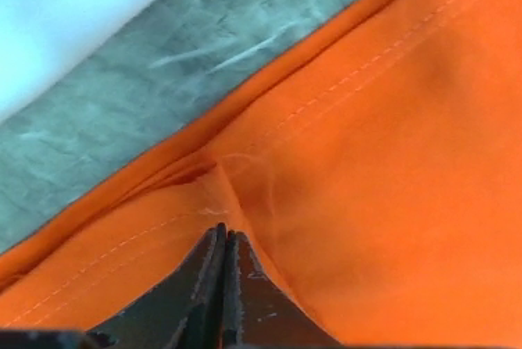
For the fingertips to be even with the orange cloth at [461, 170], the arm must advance 4.3 centimeters.
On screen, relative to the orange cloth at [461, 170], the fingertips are lower.
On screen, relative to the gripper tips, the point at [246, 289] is lower.
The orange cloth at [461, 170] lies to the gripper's right.
